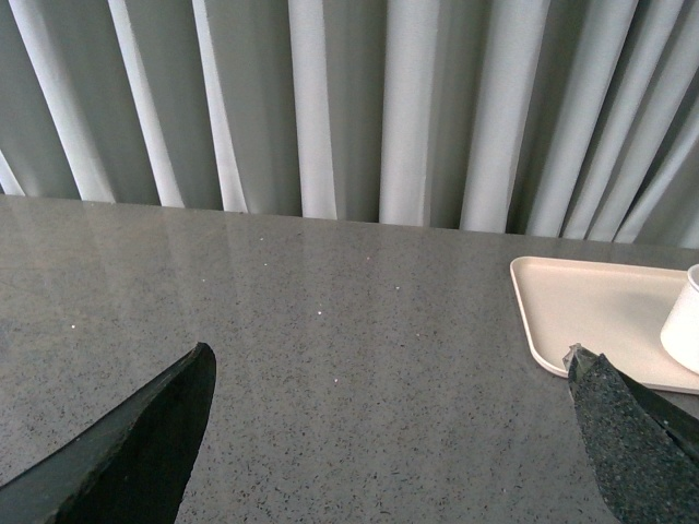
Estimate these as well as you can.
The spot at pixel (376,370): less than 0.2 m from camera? no
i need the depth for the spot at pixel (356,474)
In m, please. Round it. That's 0.33 m.
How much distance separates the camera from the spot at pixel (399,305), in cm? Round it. The camera is 52 cm from the spot at pixel (399,305).
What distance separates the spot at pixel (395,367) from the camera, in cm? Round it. It's about 43 cm away.
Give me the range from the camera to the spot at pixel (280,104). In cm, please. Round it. Looks like 65 cm.
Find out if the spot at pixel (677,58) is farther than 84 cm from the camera no
